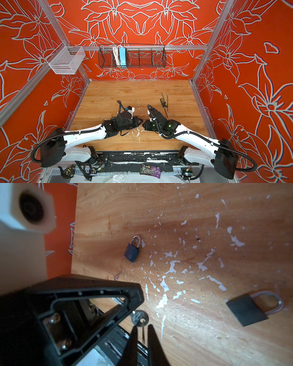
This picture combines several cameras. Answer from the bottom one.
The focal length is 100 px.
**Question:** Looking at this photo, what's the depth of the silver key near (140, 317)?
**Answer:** approx. 9.1 centimeters

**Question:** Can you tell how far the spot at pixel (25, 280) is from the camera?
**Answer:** approx. 8.6 centimeters

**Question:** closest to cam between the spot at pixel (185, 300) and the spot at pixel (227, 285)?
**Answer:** the spot at pixel (227, 285)

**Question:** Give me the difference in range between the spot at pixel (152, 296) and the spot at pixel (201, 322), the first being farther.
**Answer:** approx. 6.3 centimeters

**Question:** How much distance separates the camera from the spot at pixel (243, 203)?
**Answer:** approx. 14.7 centimeters

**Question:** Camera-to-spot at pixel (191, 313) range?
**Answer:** approx. 18.7 centimeters

